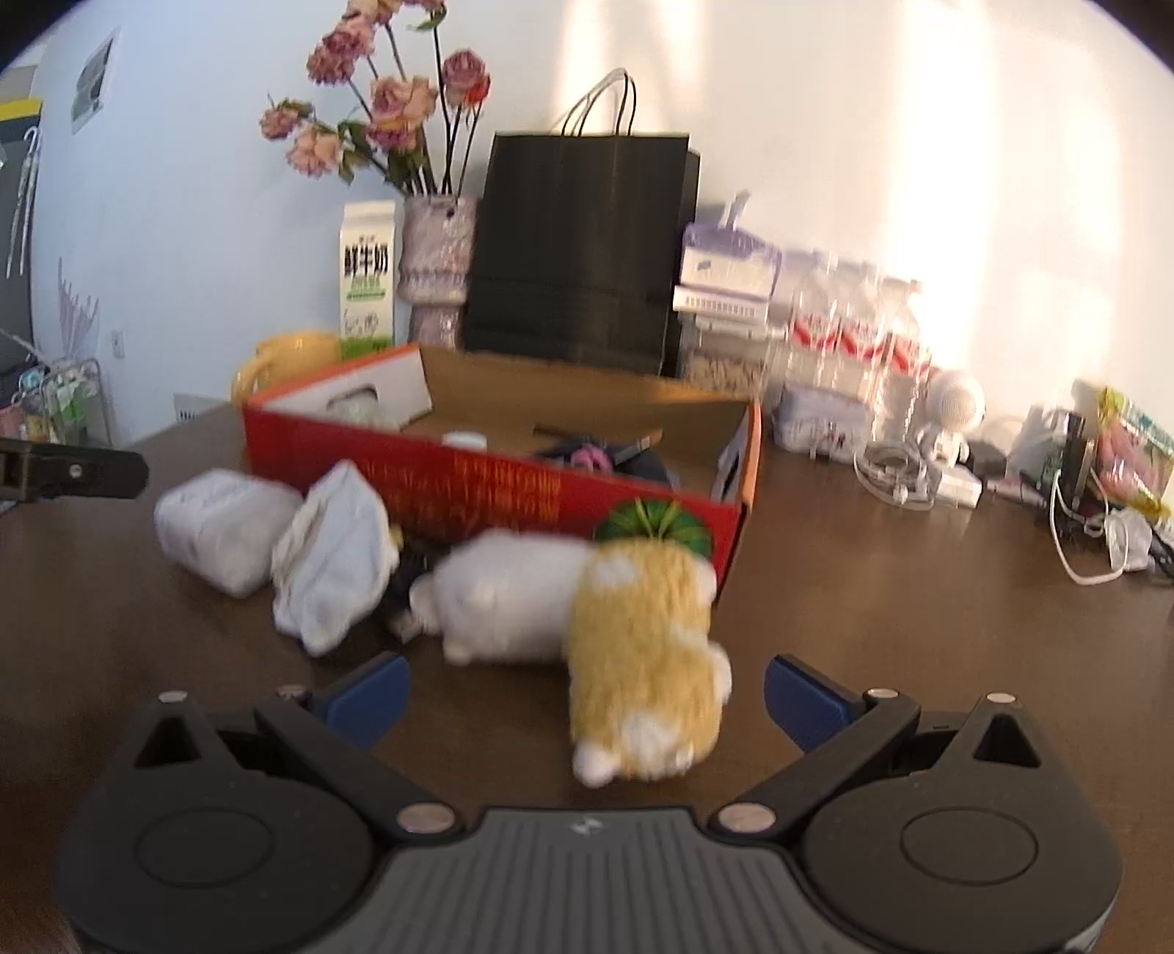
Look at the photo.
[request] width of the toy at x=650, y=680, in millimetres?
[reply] Approx. 56 mm
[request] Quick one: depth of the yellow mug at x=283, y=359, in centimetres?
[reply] Approx. 45.7 cm
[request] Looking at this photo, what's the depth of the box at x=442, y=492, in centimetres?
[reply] Approx. 28.7 cm
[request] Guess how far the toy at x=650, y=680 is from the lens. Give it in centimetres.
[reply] Approx. 17.4 cm
